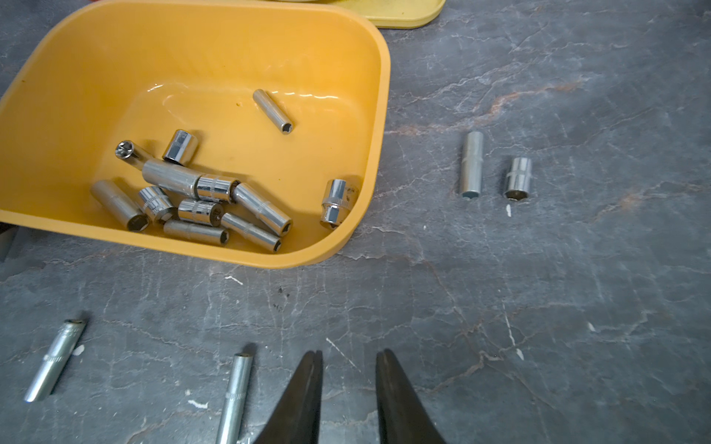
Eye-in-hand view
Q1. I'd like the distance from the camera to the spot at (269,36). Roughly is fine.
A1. roughly 182 millimetres

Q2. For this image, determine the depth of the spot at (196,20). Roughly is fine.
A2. roughly 182 millimetres

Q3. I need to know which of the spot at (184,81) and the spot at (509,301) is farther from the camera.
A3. the spot at (184,81)

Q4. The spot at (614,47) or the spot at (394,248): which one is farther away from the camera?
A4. the spot at (614,47)

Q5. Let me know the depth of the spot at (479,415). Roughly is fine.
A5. roughly 148 millimetres

